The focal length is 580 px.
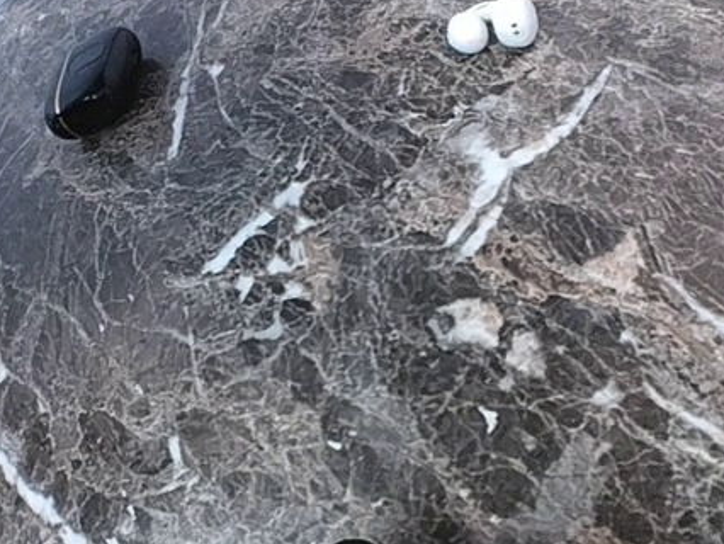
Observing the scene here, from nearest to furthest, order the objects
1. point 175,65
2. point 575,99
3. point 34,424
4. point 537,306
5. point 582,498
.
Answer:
point 582,498
point 537,306
point 575,99
point 34,424
point 175,65

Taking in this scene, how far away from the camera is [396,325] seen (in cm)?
13.6

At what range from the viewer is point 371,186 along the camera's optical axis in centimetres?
15.7

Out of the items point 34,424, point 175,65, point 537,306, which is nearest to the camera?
point 537,306

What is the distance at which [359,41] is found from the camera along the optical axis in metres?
0.19

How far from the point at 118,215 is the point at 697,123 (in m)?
0.18

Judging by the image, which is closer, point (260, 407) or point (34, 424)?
point (260, 407)

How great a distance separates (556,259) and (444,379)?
0.04 metres

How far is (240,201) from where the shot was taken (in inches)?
6.79

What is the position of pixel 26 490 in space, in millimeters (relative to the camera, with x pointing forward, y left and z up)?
(157, 108, -69)

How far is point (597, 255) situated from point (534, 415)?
0.128ft

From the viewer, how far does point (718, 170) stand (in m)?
0.12

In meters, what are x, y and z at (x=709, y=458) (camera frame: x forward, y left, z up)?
(0.097, -0.069, -0.036)

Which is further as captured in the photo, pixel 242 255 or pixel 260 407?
pixel 242 255

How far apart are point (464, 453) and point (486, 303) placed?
0.112ft

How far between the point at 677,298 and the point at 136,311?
148 millimetres

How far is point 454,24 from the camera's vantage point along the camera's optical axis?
0.16 m

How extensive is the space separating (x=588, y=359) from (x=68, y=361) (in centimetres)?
15.5

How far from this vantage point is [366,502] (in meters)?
0.12

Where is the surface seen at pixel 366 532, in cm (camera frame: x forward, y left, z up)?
(11.6, -0.1, -5.6)

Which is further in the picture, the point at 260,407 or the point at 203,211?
the point at 203,211

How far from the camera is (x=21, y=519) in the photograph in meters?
0.15

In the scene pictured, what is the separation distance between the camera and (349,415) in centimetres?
13.0
